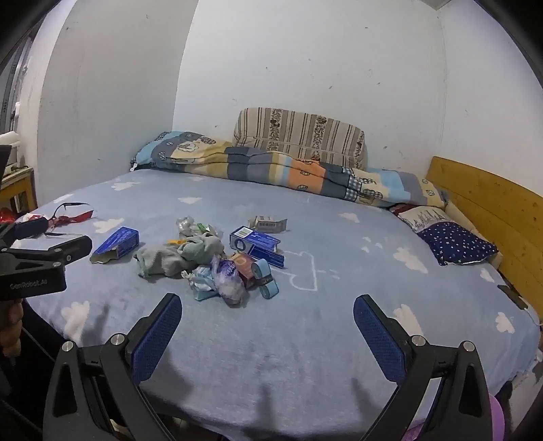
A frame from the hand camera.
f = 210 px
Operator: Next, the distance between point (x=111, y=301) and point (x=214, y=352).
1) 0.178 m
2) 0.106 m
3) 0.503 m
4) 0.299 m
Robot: 1)
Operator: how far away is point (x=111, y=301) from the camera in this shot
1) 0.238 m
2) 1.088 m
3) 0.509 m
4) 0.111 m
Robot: 1)
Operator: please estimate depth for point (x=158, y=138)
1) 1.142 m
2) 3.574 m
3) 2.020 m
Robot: 1)
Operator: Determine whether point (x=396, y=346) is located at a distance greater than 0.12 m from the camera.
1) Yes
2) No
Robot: 2)
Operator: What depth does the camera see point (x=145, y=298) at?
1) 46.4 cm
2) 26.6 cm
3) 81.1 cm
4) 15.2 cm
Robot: 2)
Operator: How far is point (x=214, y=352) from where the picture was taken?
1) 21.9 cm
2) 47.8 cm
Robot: 1)
